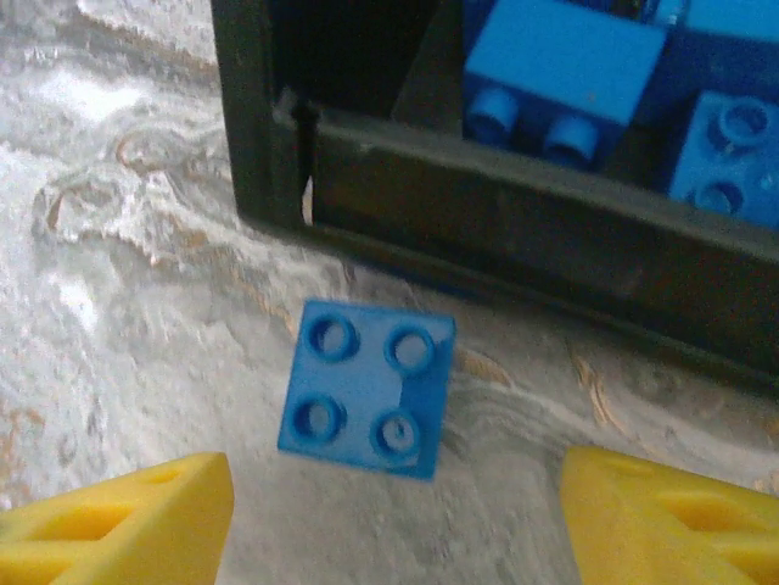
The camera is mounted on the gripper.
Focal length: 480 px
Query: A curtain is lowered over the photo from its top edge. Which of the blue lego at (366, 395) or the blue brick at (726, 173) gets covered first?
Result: The blue brick.
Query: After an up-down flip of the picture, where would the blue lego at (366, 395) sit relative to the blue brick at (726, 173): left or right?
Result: Left.
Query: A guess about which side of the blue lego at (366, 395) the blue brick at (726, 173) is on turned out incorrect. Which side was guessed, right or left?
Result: Left.
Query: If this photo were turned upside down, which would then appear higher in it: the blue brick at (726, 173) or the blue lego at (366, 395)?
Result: The blue lego.
